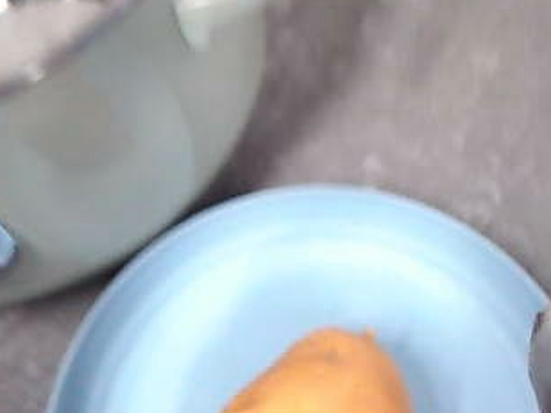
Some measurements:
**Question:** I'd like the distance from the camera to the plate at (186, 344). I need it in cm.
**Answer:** 33.5cm.

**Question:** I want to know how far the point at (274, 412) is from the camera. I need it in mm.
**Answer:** 263mm, roughly.

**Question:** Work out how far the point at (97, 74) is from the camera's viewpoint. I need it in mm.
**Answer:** Roughly 259mm from the viewpoint.

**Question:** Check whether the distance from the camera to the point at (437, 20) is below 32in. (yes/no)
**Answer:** yes

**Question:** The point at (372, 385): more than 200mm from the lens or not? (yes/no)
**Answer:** yes

